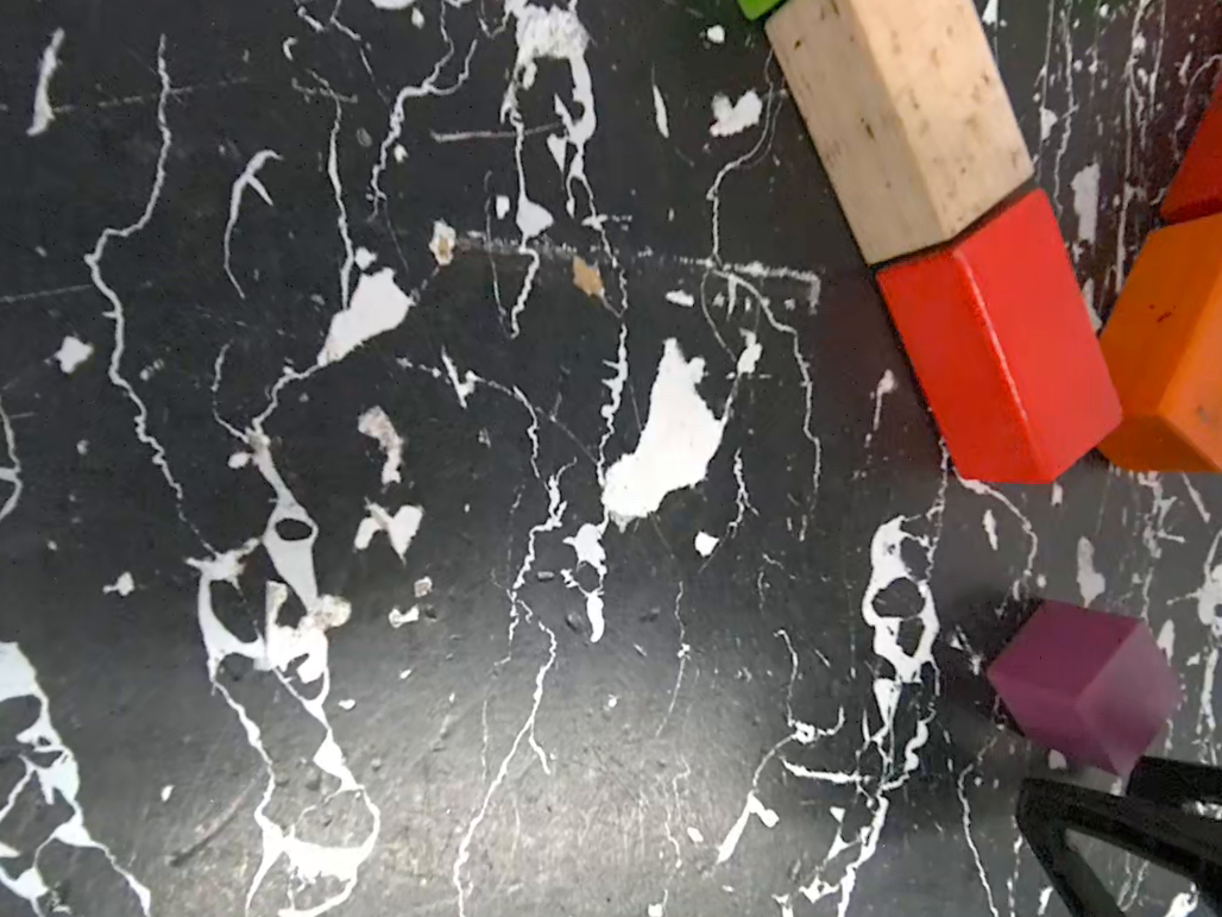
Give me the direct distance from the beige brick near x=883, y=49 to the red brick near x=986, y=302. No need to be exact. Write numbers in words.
Six centimetres.

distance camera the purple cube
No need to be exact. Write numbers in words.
Twenty-one centimetres.

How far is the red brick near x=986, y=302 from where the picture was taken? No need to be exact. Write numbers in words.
Eighteen centimetres.

